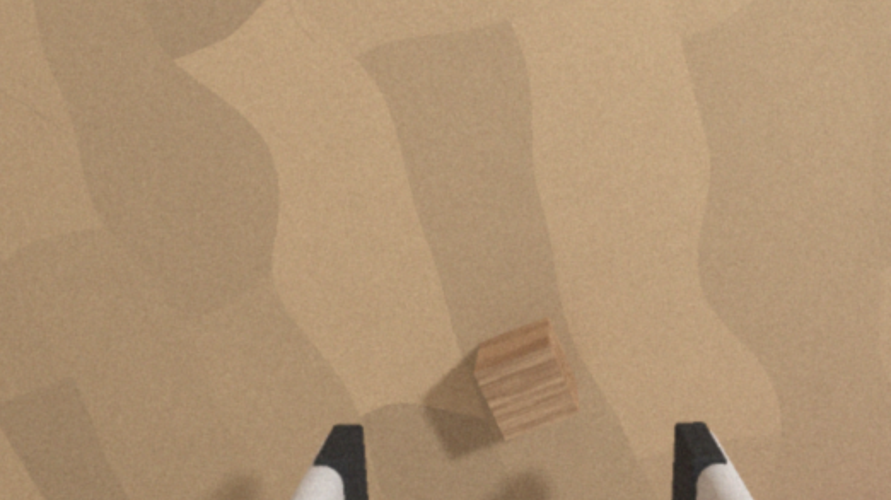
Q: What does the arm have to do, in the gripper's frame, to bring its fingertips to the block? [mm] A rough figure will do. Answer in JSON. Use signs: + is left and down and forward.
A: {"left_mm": -2, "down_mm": -11, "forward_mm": 28}
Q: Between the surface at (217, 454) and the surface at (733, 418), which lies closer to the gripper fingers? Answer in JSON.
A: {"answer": "surface at (733, 418)"}
